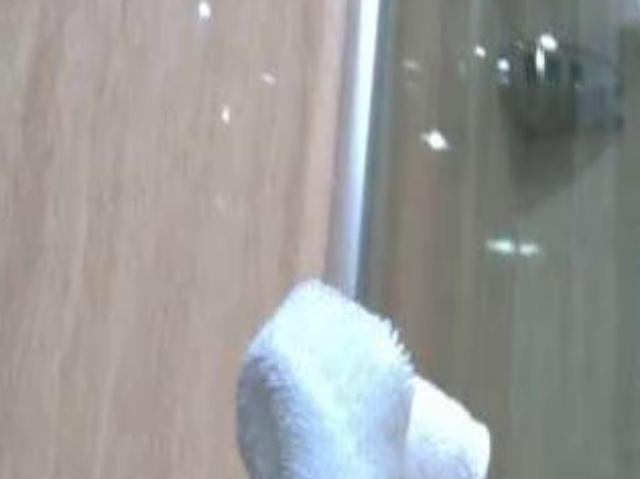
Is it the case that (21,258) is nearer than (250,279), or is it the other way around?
(21,258)

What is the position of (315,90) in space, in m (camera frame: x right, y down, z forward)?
(-0.007, -0.133, 0.814)

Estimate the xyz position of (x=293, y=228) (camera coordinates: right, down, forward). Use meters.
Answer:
(-0.032, -0.009, 0.759)

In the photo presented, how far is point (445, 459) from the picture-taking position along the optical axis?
0.753 ft

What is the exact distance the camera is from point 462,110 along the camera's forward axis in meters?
0.825

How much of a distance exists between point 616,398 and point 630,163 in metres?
0.184

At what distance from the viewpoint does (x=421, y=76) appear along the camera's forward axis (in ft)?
2.841

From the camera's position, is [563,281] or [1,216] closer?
[1,216]

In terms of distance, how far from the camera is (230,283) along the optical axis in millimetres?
657

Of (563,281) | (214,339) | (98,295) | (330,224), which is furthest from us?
(330,224)

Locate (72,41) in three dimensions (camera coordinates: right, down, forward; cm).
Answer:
(-19.1, -11.4, 51.1)

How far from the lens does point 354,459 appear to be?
7.17 inches

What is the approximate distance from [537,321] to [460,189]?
154 mm

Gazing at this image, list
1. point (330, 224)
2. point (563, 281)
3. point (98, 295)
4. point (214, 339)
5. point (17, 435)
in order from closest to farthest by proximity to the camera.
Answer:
1. point (17, 435)
2. point (98, 295)
3. point (214, 339)
4. point (563, 281)
5. point (330, 224)

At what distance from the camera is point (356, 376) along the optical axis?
19.2cm

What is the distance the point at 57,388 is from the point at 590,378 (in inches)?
19.92

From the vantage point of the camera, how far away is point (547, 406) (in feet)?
2.250

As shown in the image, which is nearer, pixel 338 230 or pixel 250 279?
pixel 250 279

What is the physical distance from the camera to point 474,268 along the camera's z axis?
30.13 inches

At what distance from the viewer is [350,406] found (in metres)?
0.188

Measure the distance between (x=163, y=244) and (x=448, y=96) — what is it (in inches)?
16.32

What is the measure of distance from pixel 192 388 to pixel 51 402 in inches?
5.95

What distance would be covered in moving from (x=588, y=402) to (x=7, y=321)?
540 mm
